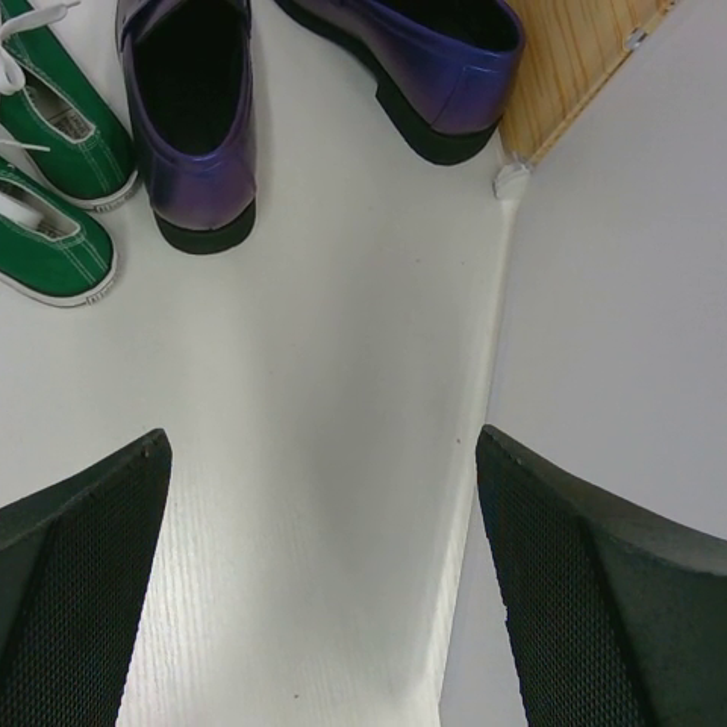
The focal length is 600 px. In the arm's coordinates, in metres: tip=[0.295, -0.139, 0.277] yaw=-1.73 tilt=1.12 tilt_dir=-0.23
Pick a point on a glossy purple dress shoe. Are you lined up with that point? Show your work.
Glossy purple dress shoe: at (184, 49)
Where the gripper would land if lowered vertically: (274, 483)
Offset right in the picture ≈ -0.067 m
Offset up in the picture ≈ 0.276 m
Picture right, in the arm's axes = (cos(yaw), sin(yaw)) = (cos(-1.73), sin(-1.73)) = (-0.159, -0.987)
Picture up, in the arm's axes = (-sin(yaw), cos(yaw)) = (0.987, -0.159)
Move = offset right · picture right + offset up · picture up = -0.067 · (-0.159, -0.987) + 0.276 · (0.987, -0.159) = (0.283, 0.022) m
Goal = tip + move = (0.295, -0.139) + (0.283, 0.022) = (0.578, -0.117) m
Length of the move = √(0.283² + 0.022²) = 0.284 m
Lined up (within 0.02 m)? 0.284 ≥ 0.02, so no
